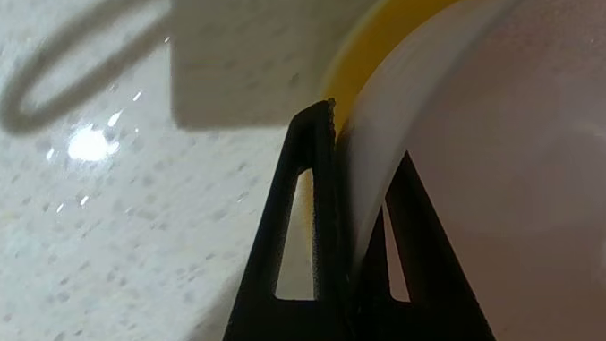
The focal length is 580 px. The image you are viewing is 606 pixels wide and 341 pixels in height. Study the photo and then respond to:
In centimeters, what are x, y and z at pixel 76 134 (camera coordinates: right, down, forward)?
(-6.9, -1.1, 17.4)

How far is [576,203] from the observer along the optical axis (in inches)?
6.38

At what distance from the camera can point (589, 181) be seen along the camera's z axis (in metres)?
0.160

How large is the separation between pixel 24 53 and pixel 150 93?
3.7 centimetres

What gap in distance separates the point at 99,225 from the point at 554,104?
5.51 inches

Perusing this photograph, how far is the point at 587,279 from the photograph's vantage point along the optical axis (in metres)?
0.159

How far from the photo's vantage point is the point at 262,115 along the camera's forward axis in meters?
0.183

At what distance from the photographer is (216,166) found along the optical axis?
7.32 inches

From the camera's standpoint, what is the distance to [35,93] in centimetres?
16.7

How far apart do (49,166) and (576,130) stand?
152mm

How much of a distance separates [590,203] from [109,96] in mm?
140

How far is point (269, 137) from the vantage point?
186mm

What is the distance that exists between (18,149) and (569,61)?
157 millimetres

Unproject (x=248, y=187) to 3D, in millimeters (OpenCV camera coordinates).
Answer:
(-18, 5, 191)

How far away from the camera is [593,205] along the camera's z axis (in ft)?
0.529

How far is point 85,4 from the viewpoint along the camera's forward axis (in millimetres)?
161

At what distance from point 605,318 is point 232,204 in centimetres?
11.2

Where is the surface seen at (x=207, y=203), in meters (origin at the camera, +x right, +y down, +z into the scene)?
(-0.032, 0.011, 0.190)
